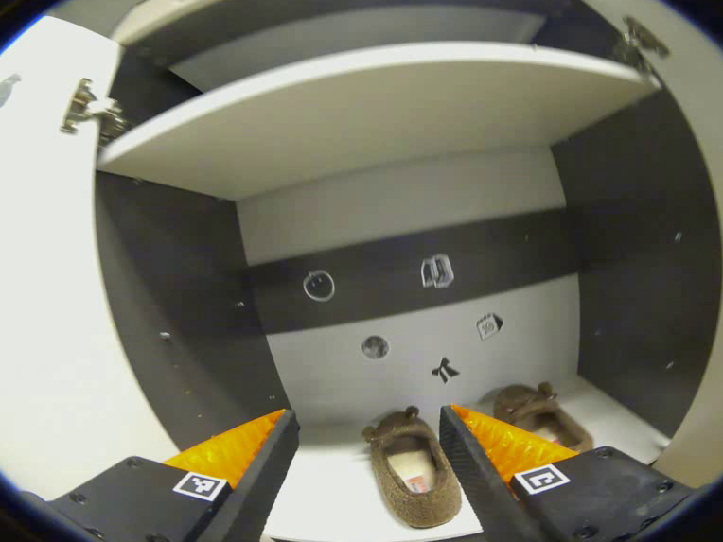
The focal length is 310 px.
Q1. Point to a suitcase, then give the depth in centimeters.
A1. Can't see any suitcase

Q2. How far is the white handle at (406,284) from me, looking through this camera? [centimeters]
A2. No white handle visible

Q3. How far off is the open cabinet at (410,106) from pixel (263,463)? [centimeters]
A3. 29.3

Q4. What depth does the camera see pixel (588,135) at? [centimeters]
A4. 27.3

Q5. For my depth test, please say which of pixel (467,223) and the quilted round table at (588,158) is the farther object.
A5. Not in this picture

